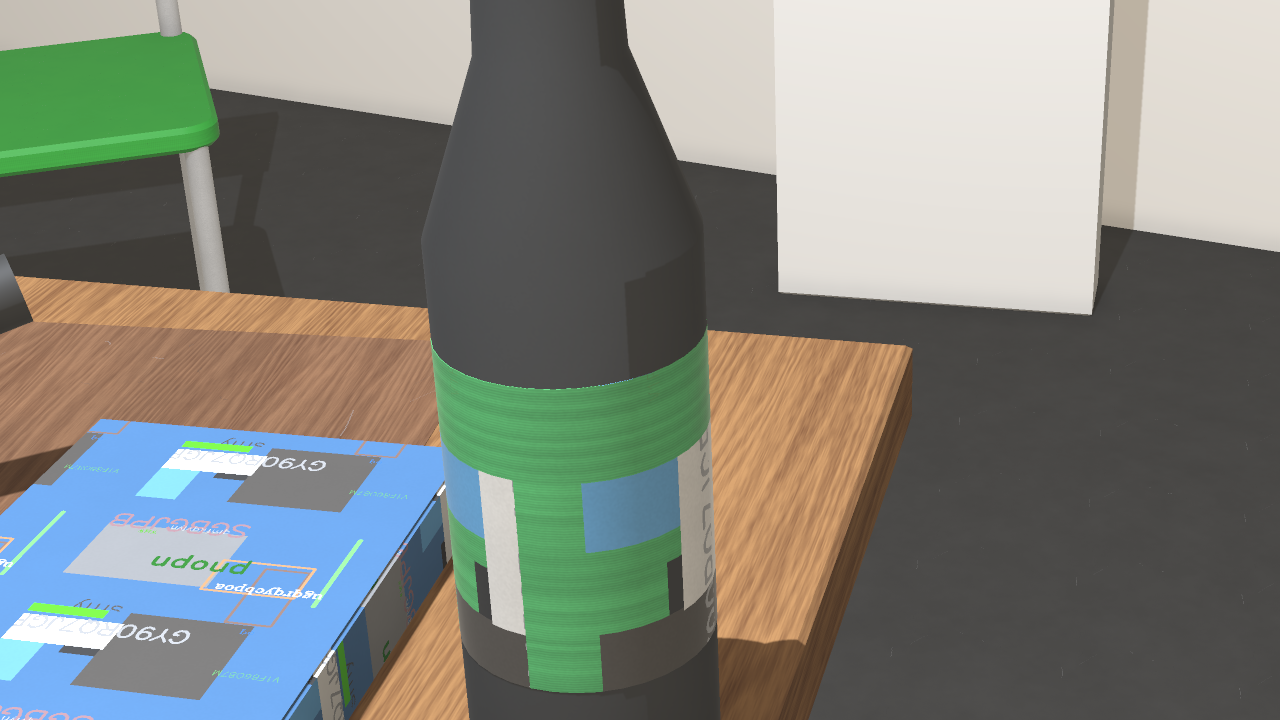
So how far away from us is the spot at pixel (x=487, y=486) in this picture in m?
0.43 metres

Can you tell how far the spot at pixel (x=747, y=237) is from the camera in m?
3.11 metres

how far away is the spot at pixel (x=526, y=243) from the camera in this shot
I need it in m.
0.40 metres

